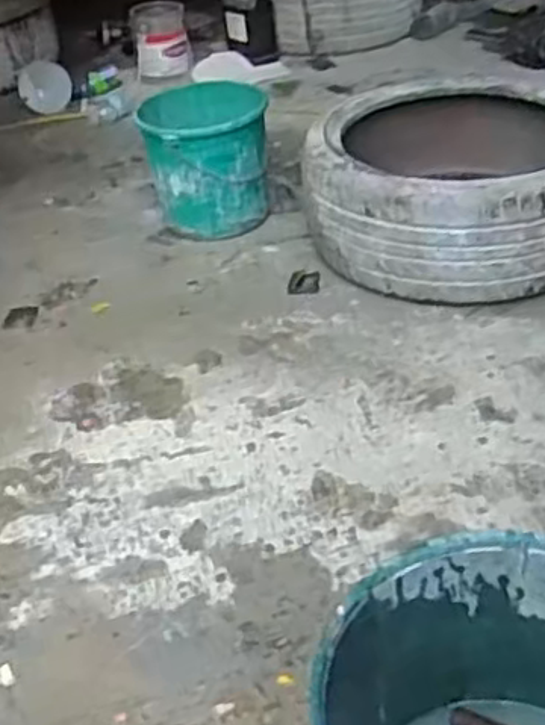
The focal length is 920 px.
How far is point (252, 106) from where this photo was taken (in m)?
1.939

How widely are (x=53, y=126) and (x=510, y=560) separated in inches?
85.78

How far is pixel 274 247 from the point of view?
189.6cm

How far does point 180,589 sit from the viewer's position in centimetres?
119.7

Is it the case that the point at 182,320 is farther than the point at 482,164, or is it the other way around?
the point at 482,164

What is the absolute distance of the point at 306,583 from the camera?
1.183 metres

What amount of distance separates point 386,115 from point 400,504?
1.006m

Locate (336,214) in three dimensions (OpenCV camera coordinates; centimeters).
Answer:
(11.8, -27.3, 167.8)

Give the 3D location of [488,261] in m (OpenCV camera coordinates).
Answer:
(0.374, -0.176, 1.588)

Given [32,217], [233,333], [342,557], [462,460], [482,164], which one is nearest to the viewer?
[342,557]

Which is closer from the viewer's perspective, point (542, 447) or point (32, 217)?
point (542, 447)

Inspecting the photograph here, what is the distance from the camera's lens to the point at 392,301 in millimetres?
1727

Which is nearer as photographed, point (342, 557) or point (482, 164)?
point (342, 557)

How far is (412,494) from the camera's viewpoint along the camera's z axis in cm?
130.1

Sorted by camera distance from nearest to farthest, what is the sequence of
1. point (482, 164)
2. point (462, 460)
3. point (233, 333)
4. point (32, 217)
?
point (462, 460) → point (233, 333) → point (482, 164) → point (32, 217)

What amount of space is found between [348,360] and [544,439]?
0.359m

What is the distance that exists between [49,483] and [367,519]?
18.91 inches

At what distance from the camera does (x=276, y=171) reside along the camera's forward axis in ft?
7.486

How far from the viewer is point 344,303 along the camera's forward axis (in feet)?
5.650

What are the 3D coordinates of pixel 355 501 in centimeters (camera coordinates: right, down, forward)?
(11.6, 19.4, 129.8)

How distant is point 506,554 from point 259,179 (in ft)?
4.312

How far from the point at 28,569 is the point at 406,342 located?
732 mm

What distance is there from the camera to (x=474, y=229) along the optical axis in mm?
1554
